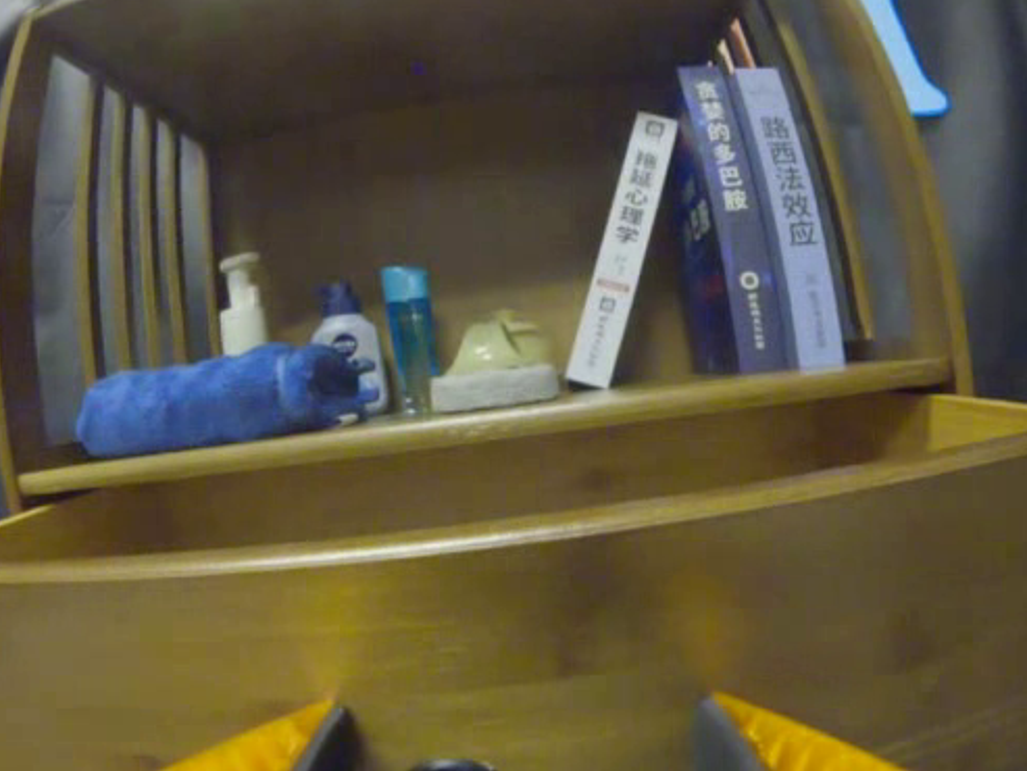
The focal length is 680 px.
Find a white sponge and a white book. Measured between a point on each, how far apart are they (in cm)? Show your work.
White sponge: at (492, 386), depth ≈ 39.0 cm
White book: at (648, 151), depth ≈ 47.7 cm
Difference in the image plane ≈ 25.3 cm
Depth difference = 47.7 − 39.0 = 8.7 cm
Distance = √(difference in the image plane² + depth difference²) = √(25.3² + 8.7²) = 26.8 cm
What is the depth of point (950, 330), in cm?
30.6
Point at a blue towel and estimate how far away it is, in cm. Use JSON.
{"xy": [269, 390], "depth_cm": 38.6}
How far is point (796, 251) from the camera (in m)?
0.415
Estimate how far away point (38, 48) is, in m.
0.306
